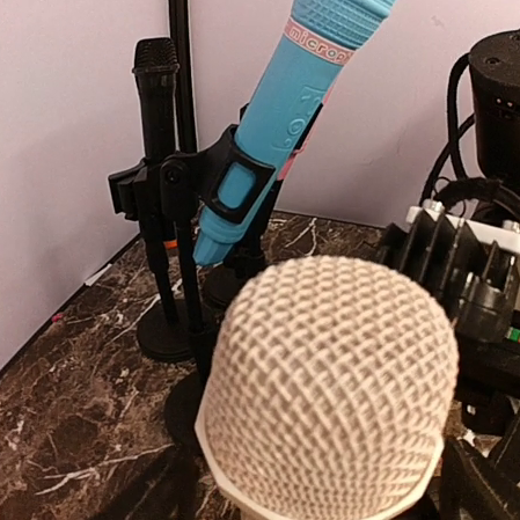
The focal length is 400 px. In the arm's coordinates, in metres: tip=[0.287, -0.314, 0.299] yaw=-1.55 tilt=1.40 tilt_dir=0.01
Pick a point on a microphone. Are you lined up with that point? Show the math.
Microphone: at (327, 397)
Spot straight below the gripper: (318, 465)
Offset right in the picture ≈ 0.000 m
Offset up in the picture ≈ -0.008 m, ignoring height (the point only appears above the landing spot because of the viewpoint)
Picture right, in the arm's axes = (cos(yaw), sin(yaw)) = (cos(-1.55), sin(-1.55)) = (0.021, -1.000)
Picture up, in the arm's axes = (-sin(yaw), cos(yaw)) = (1.000, 0.021)
Move = offset right × picture right + offset up × picture up = 0.000 × (0.021, -1.000) + (-0.008) × (1.000, 0.021) = (-0.008, 0.000) m
New position = tip + move = (0.287, -0.314) + (-0.008, 0.000) = (0.279, -0.314) m
Length of the move = √((-0.008)² + 0.000²) = 0.008 m
Lined up (within 0.02 m)? 0.008 < 0.02, so yes
